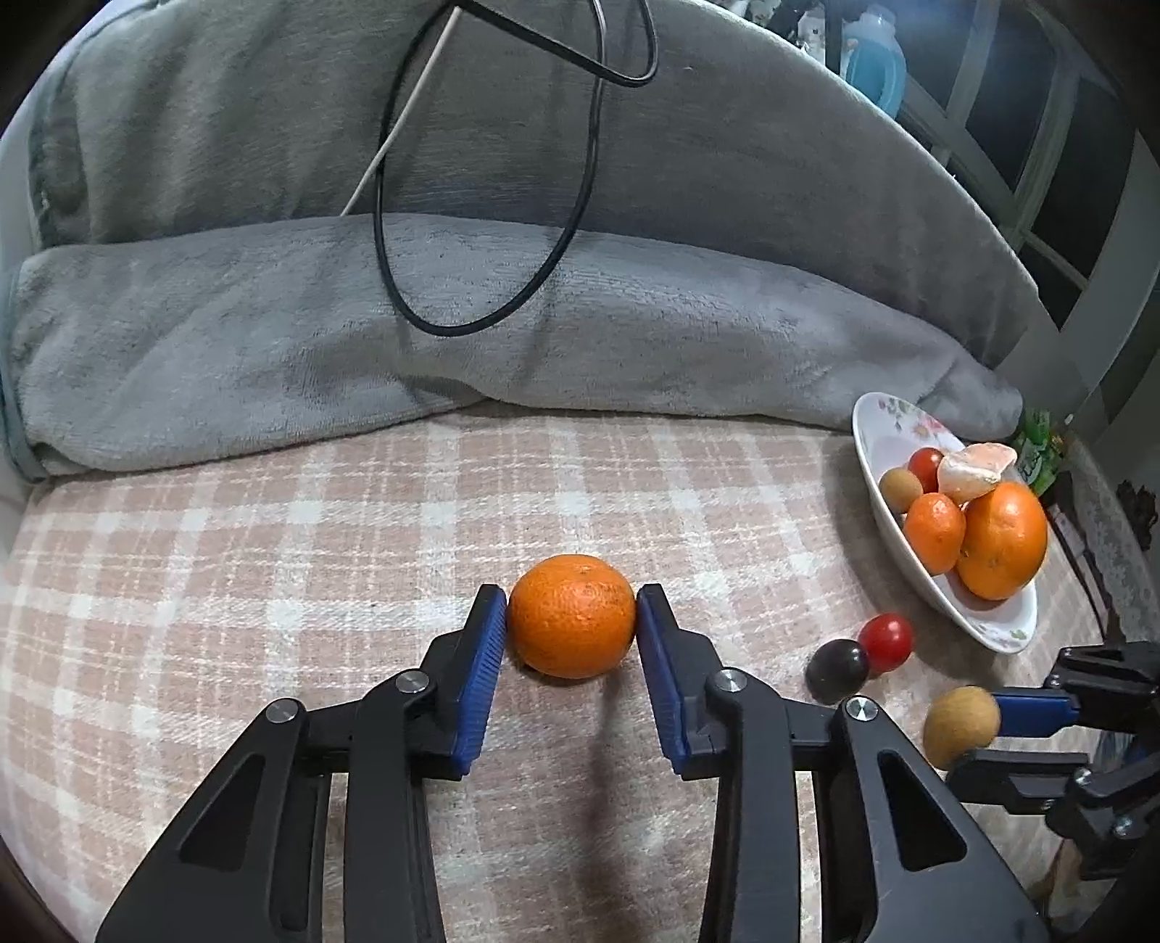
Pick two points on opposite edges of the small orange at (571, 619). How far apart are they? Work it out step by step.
Physical span ≈ 3.5 cm
Edges: (571, 554), (571, 680)
Span in the image = 680 − 554 = 126 px
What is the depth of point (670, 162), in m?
0.159
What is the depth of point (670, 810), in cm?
10.1
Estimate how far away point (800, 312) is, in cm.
19.6
